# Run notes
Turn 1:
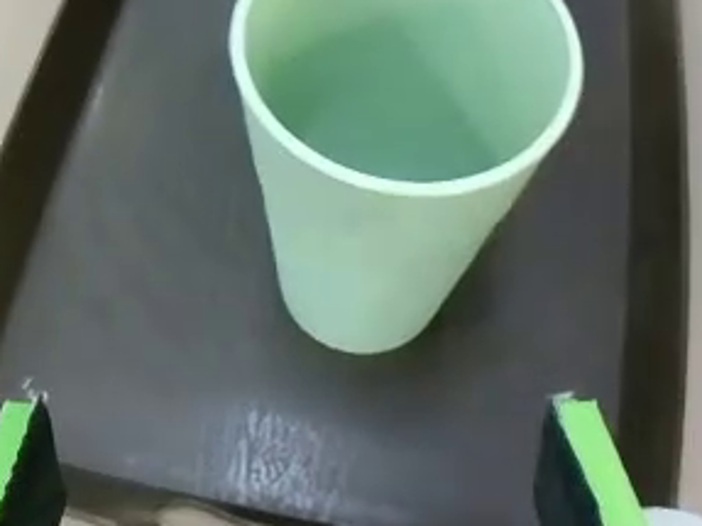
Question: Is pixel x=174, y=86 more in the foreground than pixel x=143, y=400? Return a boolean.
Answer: False

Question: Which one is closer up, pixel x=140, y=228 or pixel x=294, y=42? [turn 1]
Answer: pixel x=294, y=42

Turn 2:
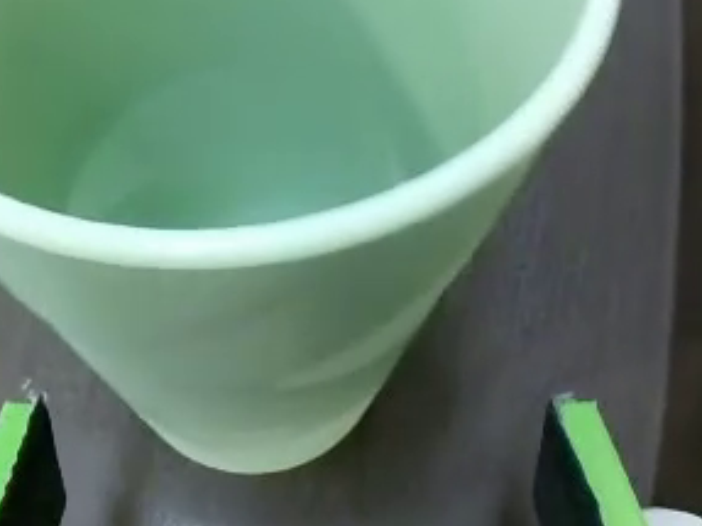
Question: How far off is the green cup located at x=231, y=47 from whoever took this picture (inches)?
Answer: 6.5

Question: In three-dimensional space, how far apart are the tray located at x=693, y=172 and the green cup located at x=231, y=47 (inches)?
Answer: 6.3

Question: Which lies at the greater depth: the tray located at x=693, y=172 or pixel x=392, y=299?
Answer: tray located at x=693, y=172

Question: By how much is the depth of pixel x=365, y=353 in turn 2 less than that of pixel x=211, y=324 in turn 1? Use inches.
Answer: 9.3

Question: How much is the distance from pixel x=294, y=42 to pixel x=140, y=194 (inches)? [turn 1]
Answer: 5.6

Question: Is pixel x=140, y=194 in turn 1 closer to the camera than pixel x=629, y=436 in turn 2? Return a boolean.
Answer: False

